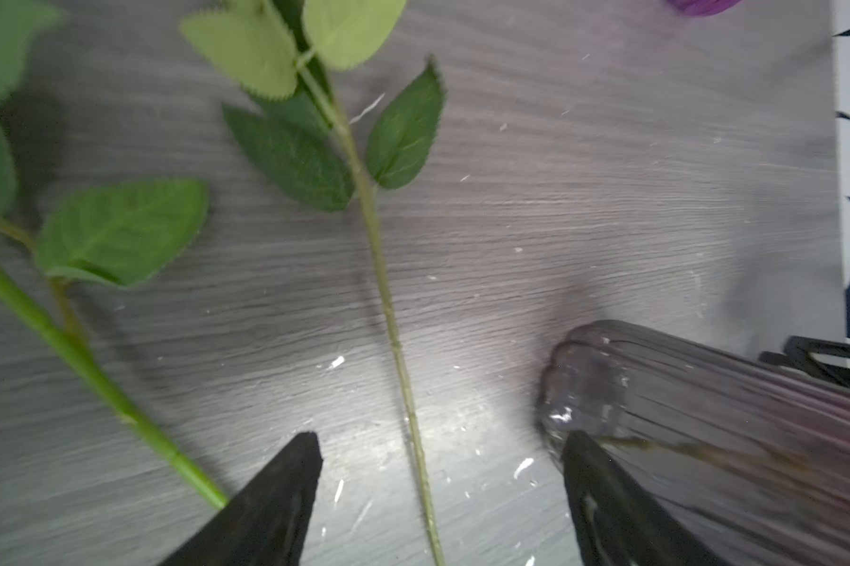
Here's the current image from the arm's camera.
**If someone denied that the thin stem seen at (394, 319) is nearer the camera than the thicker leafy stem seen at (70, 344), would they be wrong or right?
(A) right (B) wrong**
(A)

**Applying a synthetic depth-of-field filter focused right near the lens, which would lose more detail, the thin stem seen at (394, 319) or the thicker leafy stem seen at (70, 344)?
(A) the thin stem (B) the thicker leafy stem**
(A)

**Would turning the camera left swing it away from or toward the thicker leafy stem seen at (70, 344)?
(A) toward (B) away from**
(A)

